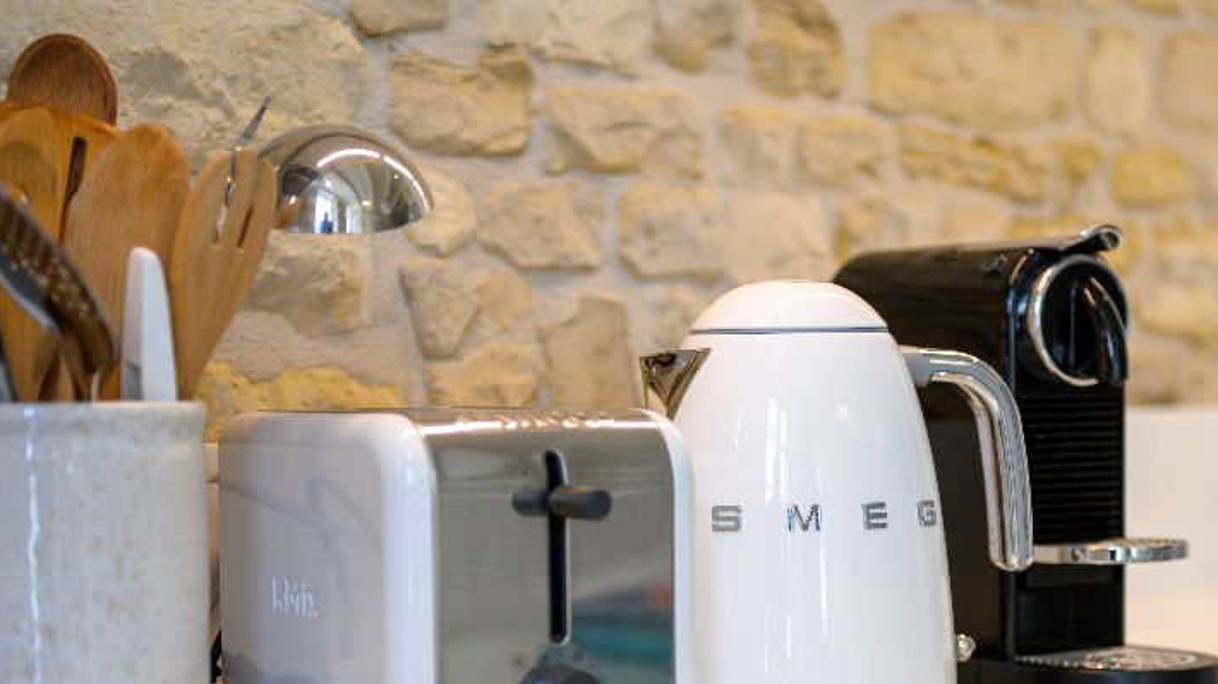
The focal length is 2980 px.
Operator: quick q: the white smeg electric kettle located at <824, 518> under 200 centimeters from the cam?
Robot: Yes.
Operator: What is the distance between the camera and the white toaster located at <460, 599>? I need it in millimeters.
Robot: The camera is 1377 millimeters from the white toaster located at <460, 599>.
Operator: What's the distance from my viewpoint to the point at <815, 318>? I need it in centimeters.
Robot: It's roughly 155 centimeters from the lens.
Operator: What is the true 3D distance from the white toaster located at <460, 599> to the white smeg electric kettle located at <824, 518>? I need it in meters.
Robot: It's about 0.24 meters.
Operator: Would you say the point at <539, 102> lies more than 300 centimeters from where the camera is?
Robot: No.
